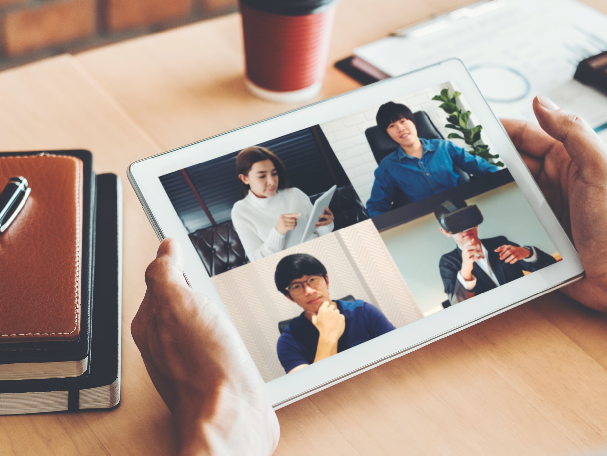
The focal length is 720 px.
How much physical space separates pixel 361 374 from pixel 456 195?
0.19m

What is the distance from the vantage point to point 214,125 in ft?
2.80

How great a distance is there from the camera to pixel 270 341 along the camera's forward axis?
1.89 ft

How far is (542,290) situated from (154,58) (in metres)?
0.58

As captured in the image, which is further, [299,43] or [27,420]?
[299,43]

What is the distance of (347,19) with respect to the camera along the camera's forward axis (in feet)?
3.36

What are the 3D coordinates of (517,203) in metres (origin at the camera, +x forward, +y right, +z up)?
(0.67, 0.20, 0.02)

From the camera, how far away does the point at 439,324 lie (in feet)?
2.00

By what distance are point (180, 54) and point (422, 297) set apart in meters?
0.52

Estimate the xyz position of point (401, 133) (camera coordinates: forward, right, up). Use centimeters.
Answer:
(67, 9, 9)

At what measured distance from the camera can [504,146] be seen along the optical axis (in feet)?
2.26

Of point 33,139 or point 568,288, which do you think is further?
point 33,139

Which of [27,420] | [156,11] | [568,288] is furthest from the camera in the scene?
[156,11]

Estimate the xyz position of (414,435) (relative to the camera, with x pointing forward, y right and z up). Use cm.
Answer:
(58, 9, -17)

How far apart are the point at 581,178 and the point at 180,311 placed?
1.32 ft

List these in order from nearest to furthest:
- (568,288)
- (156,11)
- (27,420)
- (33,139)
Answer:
(27,420) < (568,288) < (33,139) < (156,11)

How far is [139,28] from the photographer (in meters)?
1.64

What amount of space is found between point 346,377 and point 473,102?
30 centimetres

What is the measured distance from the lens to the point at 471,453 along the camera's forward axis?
0.57 metres

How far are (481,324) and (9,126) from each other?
567 mm

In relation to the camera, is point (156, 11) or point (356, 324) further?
point (156, 11)

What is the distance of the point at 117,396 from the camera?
0.58 meters

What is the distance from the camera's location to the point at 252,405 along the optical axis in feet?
1.78
